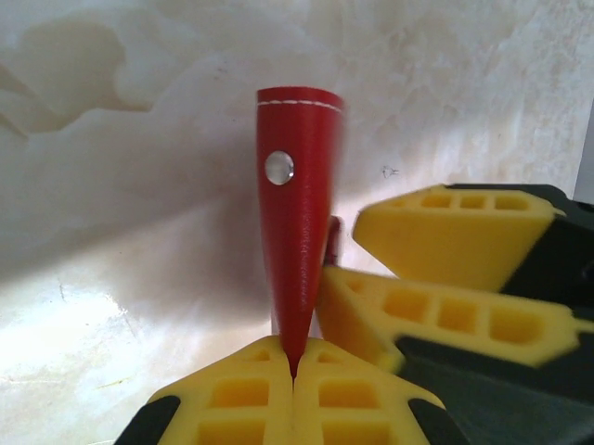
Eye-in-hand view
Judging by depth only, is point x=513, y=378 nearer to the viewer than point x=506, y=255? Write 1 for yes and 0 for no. 1
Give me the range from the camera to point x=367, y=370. 0.074 m
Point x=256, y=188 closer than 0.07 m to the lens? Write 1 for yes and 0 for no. 0
